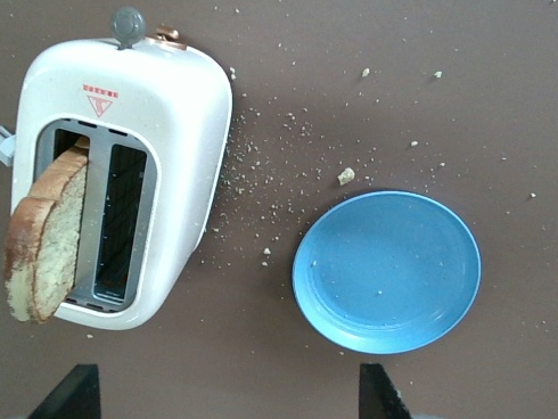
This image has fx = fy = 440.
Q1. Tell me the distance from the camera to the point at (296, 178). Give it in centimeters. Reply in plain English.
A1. The camera sees the point at (296, 178) at a depth of 46.5 centimeters.

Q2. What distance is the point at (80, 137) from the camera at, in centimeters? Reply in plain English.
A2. The depth of the point at (80, 137) is 32.3 centimeters.

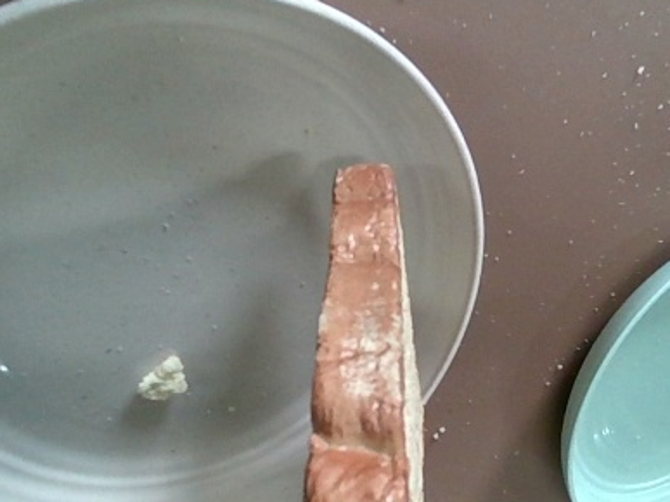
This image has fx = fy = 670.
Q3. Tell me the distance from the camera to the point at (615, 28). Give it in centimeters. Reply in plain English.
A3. The camera sees the point at (615, 28) at a depth of 25.7 centimeters.

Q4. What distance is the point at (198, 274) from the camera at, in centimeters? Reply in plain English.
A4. The depth of the point at (198, 274) is 23.3 centimeters.

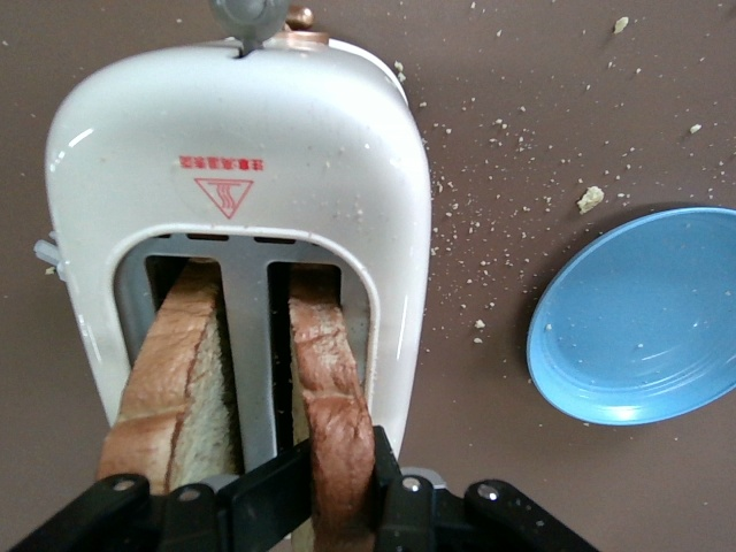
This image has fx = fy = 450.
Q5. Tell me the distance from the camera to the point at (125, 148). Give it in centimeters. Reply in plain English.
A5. The camera sees the point at (125, 148) at a depth of 12.5 centimeters.

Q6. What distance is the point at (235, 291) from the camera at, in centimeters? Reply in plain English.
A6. The depth of the point at (235, 291) is 15.5 centimeters.

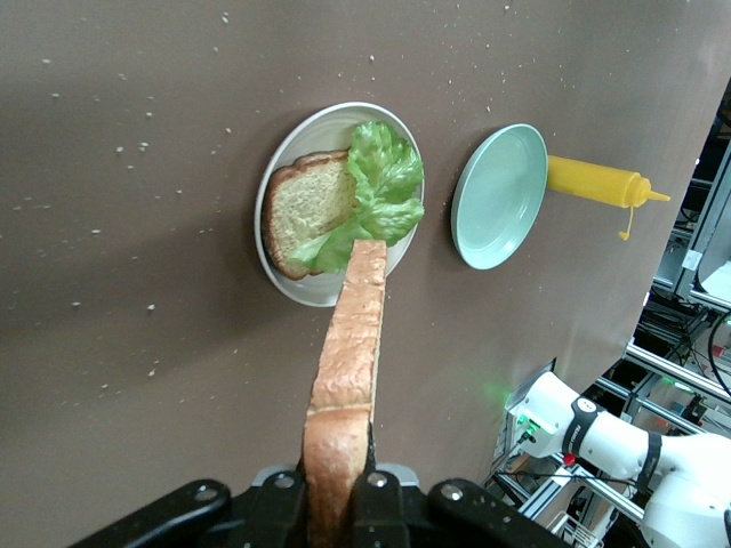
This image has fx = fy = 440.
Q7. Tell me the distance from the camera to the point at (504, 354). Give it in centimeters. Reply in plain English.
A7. The camera sees the point at (504, 354) at a depth of 85.9 centimeters.

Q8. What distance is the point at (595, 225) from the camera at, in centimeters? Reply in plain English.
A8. The depth of the point at (595, 225) is 92.1 centimeters.

